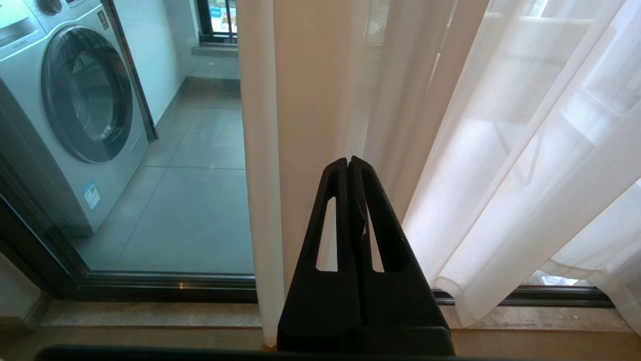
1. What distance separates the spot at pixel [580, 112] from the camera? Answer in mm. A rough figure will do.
544 millimetres
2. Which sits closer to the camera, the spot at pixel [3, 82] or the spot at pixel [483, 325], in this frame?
the spot at pixel [3, 82]
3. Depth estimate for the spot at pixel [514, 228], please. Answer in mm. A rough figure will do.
782 millimetres
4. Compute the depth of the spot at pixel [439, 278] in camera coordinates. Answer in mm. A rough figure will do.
1013 millimetres
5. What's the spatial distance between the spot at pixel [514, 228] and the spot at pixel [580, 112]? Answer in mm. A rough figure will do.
333 millimetres
